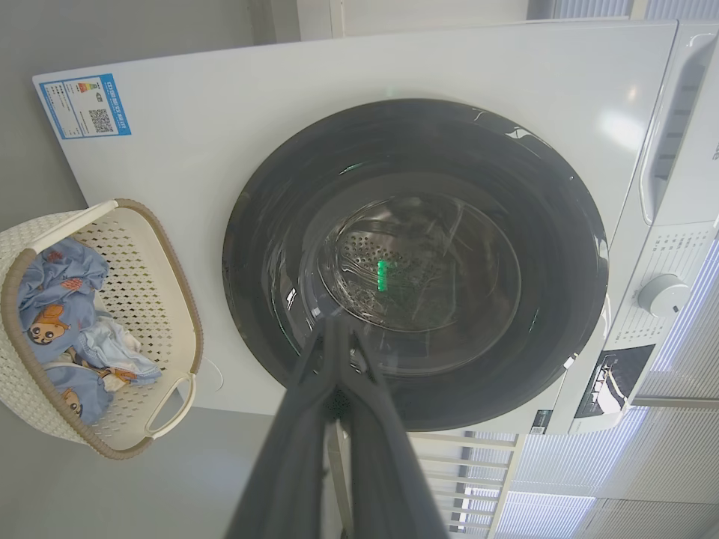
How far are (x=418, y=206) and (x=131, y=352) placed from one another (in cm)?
42.6

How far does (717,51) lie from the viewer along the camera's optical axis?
0.322 m

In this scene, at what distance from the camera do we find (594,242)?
400 mm

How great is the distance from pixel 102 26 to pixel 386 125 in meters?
0.490

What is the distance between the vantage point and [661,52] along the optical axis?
0.328 meters

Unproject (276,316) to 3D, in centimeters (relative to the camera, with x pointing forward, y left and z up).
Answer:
(51.1, 11.5, -6.5)

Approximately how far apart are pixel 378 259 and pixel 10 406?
1.548 ft

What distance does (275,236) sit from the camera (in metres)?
0.447

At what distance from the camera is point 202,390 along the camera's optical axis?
0.664m

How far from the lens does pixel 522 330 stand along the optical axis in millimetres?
500

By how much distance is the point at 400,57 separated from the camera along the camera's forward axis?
356 mm

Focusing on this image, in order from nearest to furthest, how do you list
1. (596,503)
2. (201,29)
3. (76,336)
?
(76,336) < (201,29) < (596,503)

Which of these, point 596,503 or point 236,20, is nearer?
point 236,20

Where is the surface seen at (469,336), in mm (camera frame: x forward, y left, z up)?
(547, -159, -98)

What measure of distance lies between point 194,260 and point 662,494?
234.0 cm

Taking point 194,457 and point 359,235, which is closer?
point 359,235

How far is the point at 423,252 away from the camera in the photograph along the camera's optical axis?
0.521 m

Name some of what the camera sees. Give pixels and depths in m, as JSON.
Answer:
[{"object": "white dial", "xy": [662, 293], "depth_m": 0.447}]
